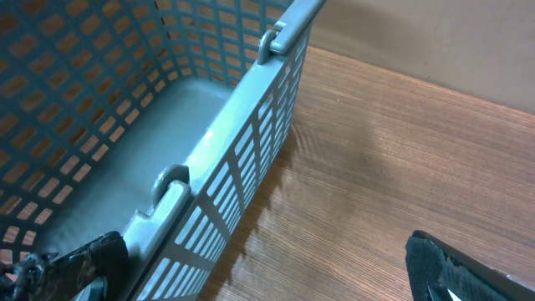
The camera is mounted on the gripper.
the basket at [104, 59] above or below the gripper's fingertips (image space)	Above
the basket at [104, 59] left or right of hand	Left
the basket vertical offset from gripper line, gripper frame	Up: 0.024 m
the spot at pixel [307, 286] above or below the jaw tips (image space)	Below
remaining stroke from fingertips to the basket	0.299 m
